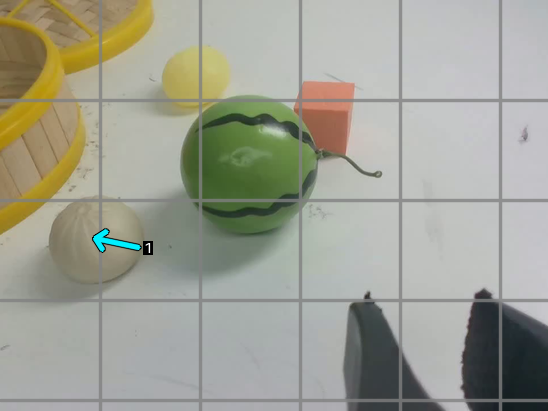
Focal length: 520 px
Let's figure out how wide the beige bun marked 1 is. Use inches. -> Width-wise, the beige bun marked 1 comes in at 2.0in.
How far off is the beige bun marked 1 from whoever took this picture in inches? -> In camera coordinates, the beige bun marked 1 has a depth of 10.7in.
